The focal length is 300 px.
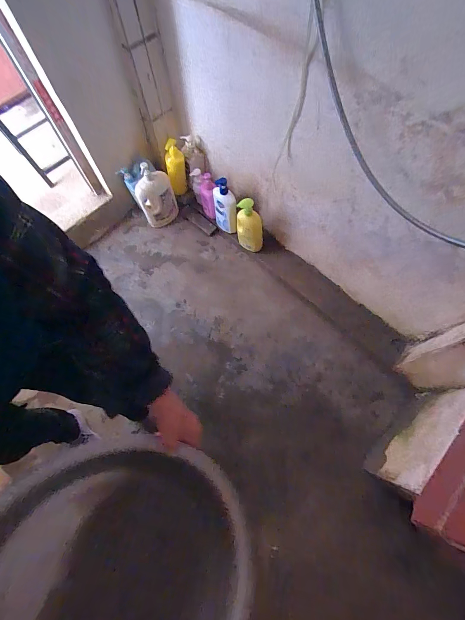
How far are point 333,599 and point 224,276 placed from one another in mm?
1272

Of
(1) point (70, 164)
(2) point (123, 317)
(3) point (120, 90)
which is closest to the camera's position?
(2) point (123, 317)

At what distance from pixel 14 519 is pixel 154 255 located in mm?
1118

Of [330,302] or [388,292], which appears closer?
[388,292]

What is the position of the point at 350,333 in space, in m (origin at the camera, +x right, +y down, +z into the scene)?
(0.469, 0.094, 1.204)

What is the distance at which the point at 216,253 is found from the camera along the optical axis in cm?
142.1

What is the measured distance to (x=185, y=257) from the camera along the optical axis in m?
1.43

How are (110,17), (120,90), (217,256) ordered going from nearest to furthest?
(110,17)
(120,90)
(217,256)

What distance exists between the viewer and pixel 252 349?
49.31 inches

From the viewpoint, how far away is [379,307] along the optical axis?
1.12 meters

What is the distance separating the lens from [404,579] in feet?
3.23

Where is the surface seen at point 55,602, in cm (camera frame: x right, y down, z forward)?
(-29.2, 48.4, 50.1)

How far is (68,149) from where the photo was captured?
1.20 m

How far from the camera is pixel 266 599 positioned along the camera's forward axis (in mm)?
1111

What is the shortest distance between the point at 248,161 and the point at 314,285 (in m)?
0.57

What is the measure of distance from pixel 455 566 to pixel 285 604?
1.930 ft

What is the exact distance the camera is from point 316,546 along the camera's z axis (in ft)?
3.81

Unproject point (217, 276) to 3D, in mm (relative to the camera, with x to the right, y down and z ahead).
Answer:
(-72, -154, 1402)

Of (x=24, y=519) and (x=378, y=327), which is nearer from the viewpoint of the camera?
(x=24, y=519)

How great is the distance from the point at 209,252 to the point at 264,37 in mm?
816

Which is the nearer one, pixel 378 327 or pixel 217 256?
pixel 378 327

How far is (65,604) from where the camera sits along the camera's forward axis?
0.50 meters

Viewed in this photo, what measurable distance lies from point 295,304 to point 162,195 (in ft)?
2.46
